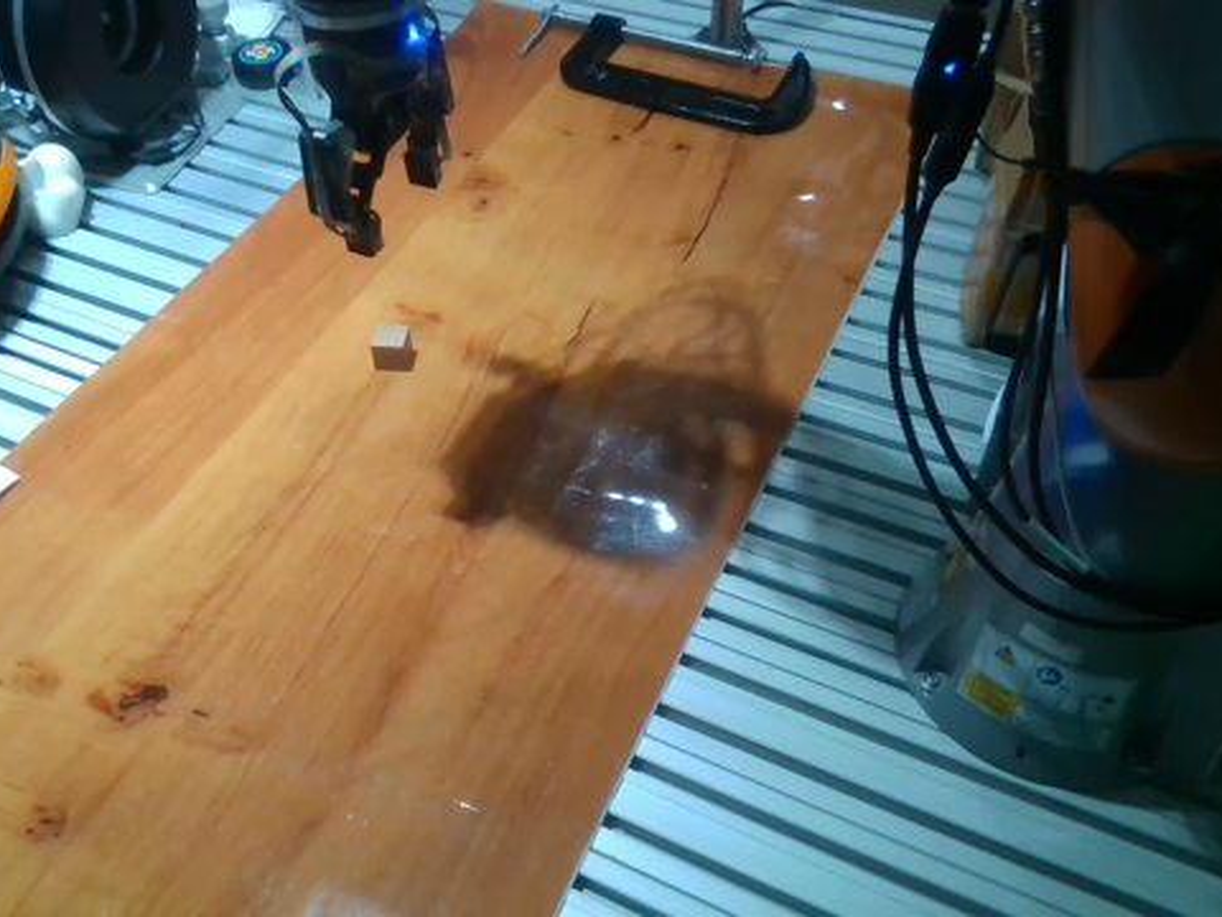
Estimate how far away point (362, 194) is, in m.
0.778
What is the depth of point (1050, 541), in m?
0.670
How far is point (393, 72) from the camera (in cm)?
72.8
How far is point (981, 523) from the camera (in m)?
0.711
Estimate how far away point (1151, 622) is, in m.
0.658
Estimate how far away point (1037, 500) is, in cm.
67.9
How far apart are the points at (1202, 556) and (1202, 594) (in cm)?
2.2
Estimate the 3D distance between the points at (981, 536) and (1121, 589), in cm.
8.5
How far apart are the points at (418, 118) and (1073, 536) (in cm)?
49.4
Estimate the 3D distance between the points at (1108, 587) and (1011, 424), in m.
0.114
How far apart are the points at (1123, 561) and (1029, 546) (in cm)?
5.0
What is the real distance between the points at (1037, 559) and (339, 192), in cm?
48.1
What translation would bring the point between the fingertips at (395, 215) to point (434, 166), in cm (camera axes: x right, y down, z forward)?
2.7, -3.7, 0.8
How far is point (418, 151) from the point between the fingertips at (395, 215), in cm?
5.0
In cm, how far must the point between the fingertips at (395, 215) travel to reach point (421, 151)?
5.0
